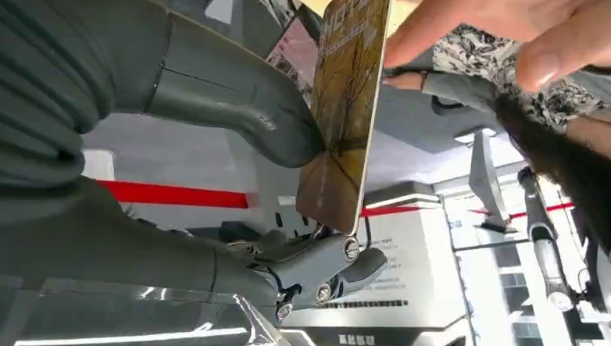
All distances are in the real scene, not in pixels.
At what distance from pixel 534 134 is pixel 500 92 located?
0.118 meters

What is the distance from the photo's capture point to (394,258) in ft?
14.460

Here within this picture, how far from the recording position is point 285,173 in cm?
104.3

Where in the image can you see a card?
(344, 112)

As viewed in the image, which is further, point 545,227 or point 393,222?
point 393,222

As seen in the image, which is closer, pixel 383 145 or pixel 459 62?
pixel 459 62

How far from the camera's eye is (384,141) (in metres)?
3.014

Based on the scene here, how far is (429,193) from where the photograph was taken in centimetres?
454.4

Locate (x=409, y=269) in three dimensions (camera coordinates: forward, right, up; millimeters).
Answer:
(4299, 1336, -1250)

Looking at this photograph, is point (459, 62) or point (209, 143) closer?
point (459, 62)

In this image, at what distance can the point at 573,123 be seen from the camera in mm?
624

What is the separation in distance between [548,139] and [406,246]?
3.884 m

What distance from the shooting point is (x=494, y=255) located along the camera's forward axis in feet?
13.194

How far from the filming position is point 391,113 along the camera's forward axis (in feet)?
8.129

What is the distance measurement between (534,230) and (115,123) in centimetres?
232.9

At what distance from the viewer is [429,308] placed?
4.176 m

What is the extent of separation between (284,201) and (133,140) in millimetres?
1755

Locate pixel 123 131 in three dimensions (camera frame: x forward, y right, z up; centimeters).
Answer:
(221.6, -118.0, 26.8)
